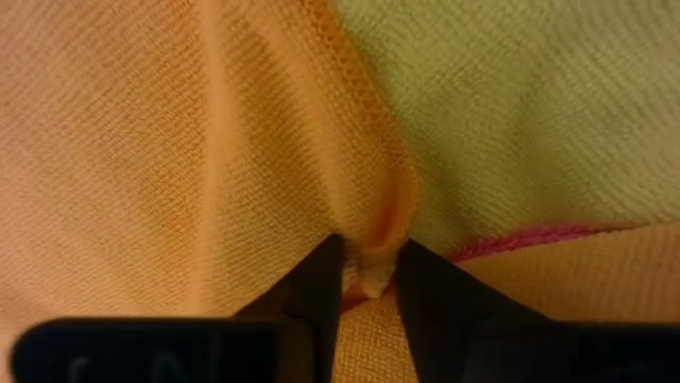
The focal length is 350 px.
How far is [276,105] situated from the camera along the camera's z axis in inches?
3.49

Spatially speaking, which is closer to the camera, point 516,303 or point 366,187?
point 516,303

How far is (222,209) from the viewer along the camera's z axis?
0.341ft

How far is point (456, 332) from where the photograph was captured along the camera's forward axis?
0.063 meters

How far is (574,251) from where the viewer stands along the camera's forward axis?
0.101 m

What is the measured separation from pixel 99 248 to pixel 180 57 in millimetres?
80

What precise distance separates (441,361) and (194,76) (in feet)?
0.309

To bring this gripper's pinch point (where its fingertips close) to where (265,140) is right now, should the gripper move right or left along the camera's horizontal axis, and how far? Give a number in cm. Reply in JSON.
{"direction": "left", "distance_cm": 3.1}

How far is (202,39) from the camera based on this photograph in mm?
88

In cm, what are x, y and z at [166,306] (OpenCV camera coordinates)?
(-7.1, 4.5, 13.7)

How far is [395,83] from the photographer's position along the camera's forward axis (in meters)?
0.081

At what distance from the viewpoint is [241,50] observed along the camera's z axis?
0.271 feet

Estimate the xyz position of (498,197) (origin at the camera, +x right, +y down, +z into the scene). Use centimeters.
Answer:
(4.5, 0.1, 9.9)

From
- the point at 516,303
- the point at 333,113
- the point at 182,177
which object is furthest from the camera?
the point at 182,177

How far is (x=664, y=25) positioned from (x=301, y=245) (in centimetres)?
10.1

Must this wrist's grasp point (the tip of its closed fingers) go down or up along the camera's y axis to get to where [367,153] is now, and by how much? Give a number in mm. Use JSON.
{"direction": "up", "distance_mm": 30}

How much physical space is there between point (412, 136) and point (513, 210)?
40 millimetres

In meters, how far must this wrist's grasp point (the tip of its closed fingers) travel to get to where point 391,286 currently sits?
0.013

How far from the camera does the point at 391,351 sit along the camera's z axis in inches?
4.34

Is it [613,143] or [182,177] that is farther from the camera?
[182,177]

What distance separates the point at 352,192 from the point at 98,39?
0.267 feet

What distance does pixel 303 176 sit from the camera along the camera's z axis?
0.098m

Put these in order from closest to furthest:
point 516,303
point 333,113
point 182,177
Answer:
1. point 516,303
2. point 333,113
3. point 182,177

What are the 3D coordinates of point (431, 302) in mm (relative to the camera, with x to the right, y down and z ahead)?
(19, 23, 73)

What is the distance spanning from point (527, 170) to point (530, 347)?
6.3 cm

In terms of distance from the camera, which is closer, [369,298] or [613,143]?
[613,143]

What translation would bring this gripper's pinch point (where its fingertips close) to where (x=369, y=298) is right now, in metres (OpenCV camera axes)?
(-0.001, 0.016, 0.007)
